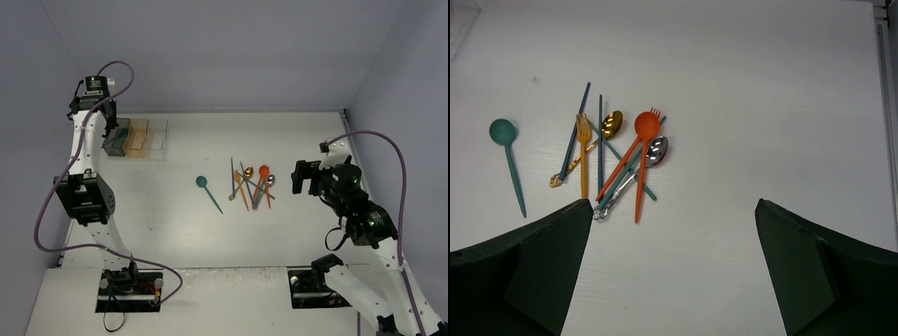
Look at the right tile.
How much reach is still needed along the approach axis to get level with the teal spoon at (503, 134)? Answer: Approx. 26.0 cm.
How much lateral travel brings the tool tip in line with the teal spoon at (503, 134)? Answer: 28.5 cm left.
